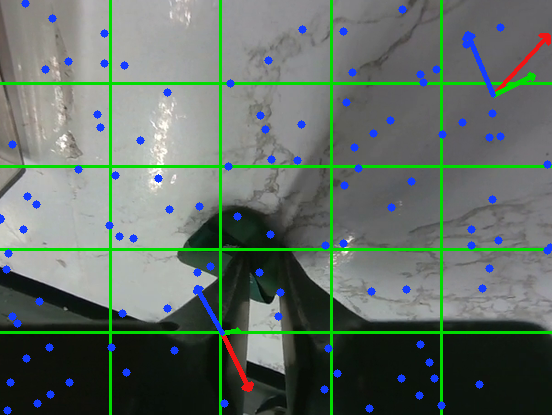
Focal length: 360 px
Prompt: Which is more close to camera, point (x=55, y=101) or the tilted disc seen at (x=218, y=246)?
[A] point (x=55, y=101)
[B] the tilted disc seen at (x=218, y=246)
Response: A

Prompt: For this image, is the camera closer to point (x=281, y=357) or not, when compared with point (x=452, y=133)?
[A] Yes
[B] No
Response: B

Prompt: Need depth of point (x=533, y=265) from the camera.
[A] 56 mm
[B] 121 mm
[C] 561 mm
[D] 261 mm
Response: B

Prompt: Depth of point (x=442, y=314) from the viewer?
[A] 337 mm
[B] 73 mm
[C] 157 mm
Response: C

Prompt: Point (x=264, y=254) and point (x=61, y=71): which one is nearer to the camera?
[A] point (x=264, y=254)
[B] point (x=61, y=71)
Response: B

